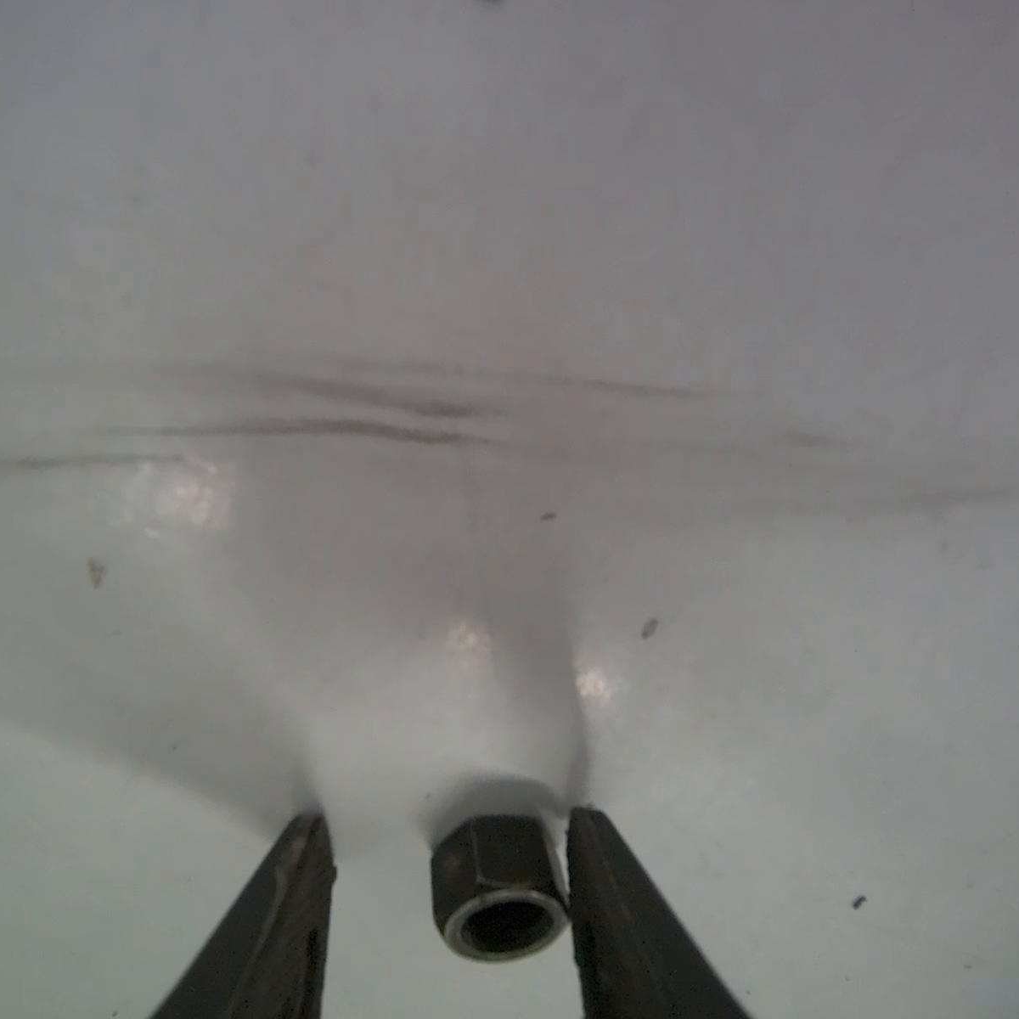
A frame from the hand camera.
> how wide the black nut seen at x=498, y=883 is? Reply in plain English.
To fit around the black nut seen at x=498, y=883, the fingers should spread 2.0 cm.
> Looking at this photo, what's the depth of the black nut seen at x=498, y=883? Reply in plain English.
The black nut seen at x=498, y=883 is at a depth of 8.8 cm.
